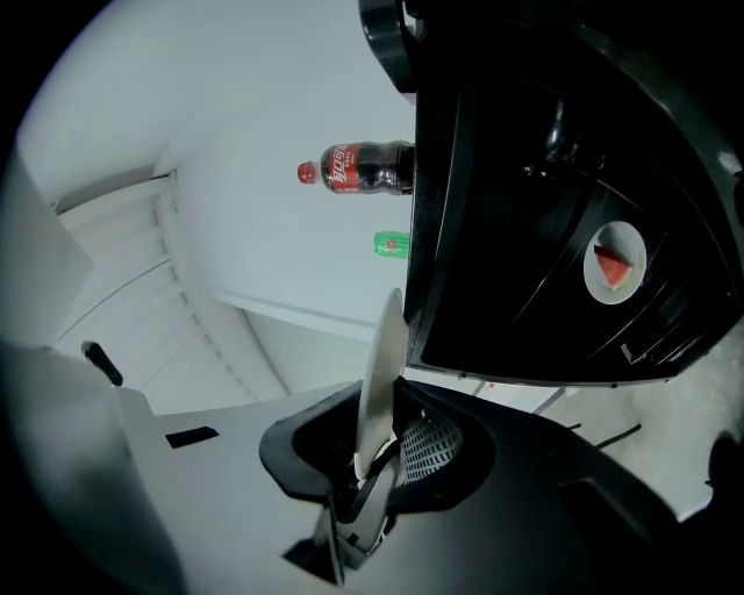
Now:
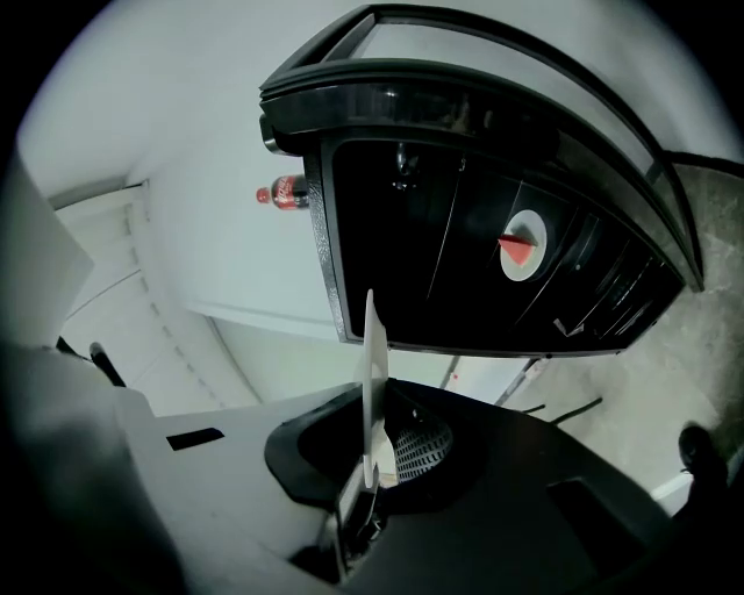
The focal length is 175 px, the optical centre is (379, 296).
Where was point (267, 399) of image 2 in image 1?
[295, 390]
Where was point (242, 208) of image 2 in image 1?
[275, 197]
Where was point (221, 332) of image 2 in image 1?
[251, 323]
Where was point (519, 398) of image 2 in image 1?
[554, 413]
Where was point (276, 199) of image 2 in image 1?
[328, 176]
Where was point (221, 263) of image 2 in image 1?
[252, 255]
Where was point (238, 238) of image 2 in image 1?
[271, 230]
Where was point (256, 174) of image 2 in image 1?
[291, 159]
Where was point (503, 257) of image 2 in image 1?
[590, 271]
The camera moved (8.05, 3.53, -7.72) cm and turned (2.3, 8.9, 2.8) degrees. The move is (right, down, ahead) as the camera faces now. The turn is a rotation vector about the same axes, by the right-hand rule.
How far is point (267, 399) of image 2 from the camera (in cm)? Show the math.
Match in image 1: (295, 390)
Lens distortion: too large to triangulate
Estimated depth ≈ 176.0 cm
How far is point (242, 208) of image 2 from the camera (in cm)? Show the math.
Match in image 1: (275, 197)
Lens distortion: too large to triangulate
Estimated depth ≈ 58.4 cm
